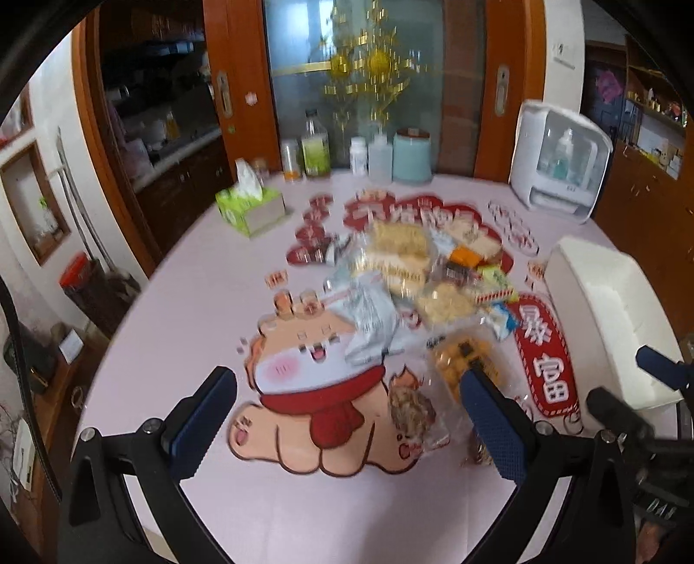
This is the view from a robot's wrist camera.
(1) For the spot at pixel (564, 254) and the spot at pixel (209, 407), how much farther from the camera is the first? Give it in cm. Roughly is fine. Leave out the unit.
Solution: 23
(2) Is the distance from the camera to the spot at pixel (345, 362) greater than the distance to the spot at pixel (505, 172)?
Solution: no
(3) need distance the spot at pixel (505, 172) to the spot at pixel (365, 366)
Give it in cm. Roughly is fine. Leave out the unit.
Solution: 75
(4) What depth would a depth sensor at the camera report for the spot at pixel (365, 366)? Give it in cm. Roughly is fine. Leave out the unit.
Solution: 30
(5) How far from the camera would you say the spot at pixel (152, 167) is? Give it in cm. Roughly is fine. Leave out the unit.
Solution: 104
(6) Depth to the spot at pixel (255, 446), please. Give it in cm. Roughly is fine. Leave out the unit.
Solution: 24
